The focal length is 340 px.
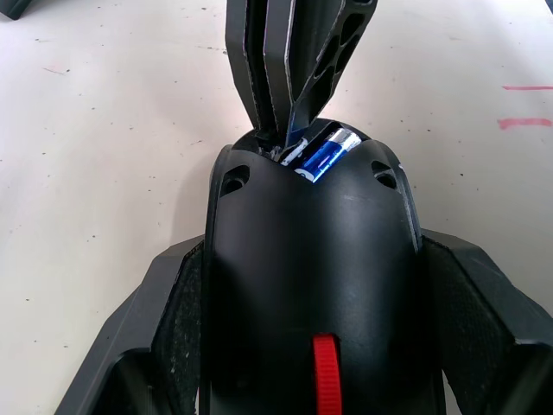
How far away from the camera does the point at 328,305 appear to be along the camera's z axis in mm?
75

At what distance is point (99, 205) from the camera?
0.12 metres

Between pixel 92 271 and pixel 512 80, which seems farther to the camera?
pixel 512 80

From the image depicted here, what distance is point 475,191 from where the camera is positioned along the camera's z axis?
4.76 inches

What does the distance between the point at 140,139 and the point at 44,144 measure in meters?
0.04

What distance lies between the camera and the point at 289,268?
7.8 cm

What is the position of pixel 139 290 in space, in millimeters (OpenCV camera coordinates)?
(-28, 16, 67)

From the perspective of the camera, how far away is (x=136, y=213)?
119 mm

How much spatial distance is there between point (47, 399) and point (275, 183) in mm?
85

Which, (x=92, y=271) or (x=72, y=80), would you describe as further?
(x=72, y=80)

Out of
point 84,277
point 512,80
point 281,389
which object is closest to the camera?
point 281,389

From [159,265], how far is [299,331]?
0.03m

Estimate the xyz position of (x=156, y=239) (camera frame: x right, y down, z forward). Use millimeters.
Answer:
(-41, 10, 114)

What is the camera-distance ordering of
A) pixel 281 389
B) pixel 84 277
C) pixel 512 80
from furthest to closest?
pixel 512 80
pixel 84 277
pixel 281 389

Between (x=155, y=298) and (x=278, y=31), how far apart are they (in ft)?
0.20

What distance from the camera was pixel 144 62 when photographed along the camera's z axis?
6.23 inches

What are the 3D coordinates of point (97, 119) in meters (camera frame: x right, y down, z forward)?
(-0.076, -0.038, 0.142)

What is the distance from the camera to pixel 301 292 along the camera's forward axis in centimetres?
7.6

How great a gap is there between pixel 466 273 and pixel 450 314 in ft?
0.04

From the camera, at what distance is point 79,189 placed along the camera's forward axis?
0.408 ft

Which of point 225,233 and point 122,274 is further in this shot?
point 122,274

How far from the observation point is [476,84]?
0.15 meters

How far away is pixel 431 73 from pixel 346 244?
110 mm
